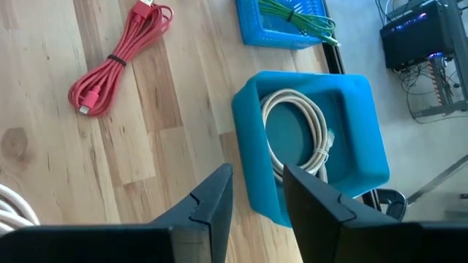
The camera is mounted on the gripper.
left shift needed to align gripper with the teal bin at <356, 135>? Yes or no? no
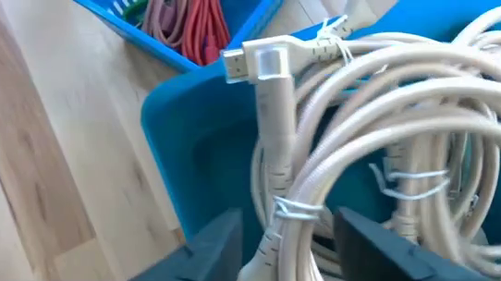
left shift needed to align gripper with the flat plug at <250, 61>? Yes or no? yes
